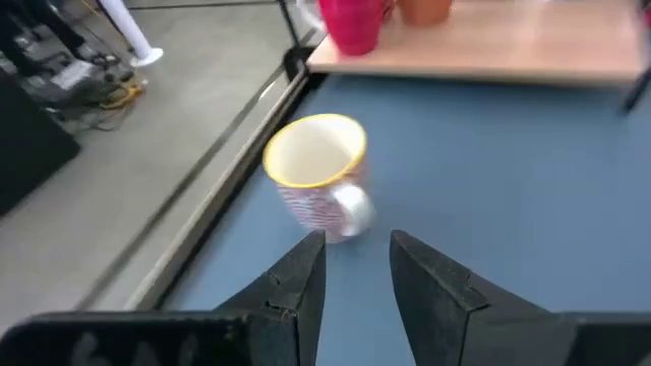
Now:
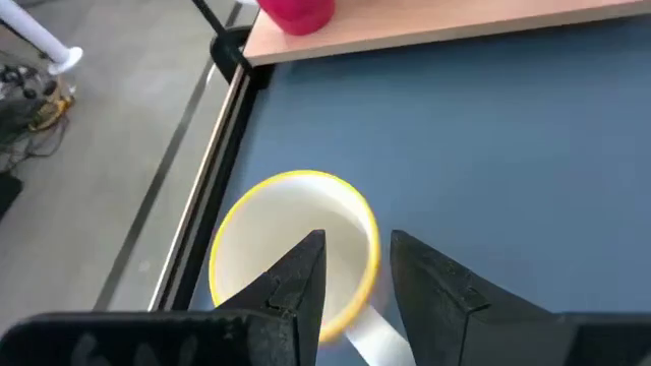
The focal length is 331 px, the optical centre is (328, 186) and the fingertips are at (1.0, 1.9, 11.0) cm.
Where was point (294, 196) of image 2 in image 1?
[316, 134]
